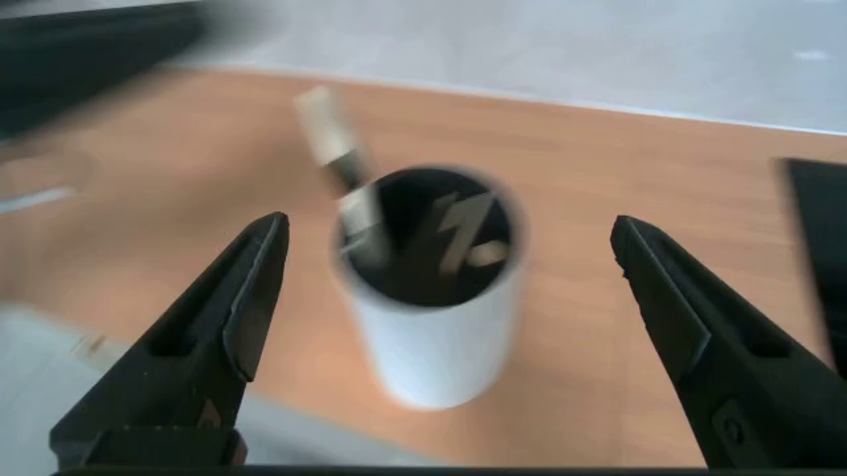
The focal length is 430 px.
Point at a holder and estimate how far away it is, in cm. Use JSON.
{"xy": [438, 331], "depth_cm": 31.4}
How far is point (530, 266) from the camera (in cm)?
54.9
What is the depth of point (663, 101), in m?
0.693
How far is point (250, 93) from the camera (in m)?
0.903
